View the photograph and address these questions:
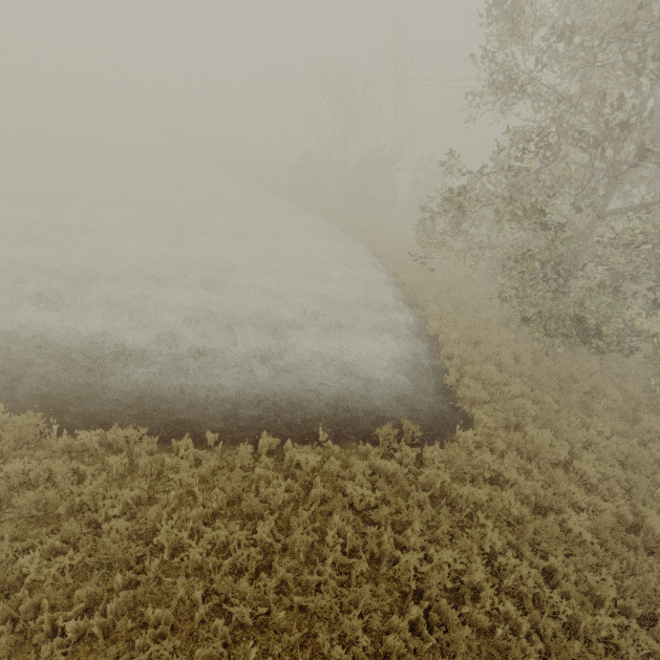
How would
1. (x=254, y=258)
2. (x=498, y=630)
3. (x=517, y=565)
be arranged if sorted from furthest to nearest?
1. (x=254, y=258)
2. (x=517, y=565)
3. (x=498, y=630)

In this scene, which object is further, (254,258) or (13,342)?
(254,258)

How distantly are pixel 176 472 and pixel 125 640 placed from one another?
2.45 m

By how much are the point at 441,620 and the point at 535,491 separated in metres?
3.58

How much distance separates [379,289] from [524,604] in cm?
1277

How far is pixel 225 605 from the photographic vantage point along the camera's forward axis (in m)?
4.38

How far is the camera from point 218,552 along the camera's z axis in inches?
212

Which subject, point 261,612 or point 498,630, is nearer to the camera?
point 261,612

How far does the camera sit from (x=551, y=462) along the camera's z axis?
8.25 m

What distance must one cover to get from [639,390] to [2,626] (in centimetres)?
1609

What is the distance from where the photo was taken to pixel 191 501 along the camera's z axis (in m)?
6.00

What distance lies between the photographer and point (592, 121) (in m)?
9.76

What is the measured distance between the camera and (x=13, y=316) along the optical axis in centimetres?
952

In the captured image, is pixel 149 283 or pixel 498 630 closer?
pixel 498 630

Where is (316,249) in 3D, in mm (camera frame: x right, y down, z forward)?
(-847, -4954, 20534)

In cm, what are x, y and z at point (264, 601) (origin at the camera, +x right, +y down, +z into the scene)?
(-95, 394, 486)

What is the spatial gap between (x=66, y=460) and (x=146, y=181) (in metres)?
28.1

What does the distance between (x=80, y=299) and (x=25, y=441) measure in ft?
20.1

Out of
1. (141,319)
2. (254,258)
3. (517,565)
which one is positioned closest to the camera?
(517,565)

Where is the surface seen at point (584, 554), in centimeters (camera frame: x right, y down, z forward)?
(492, 433, 650)

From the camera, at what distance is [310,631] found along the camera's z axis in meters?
4.78

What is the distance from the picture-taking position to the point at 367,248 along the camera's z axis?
2181 centimetres
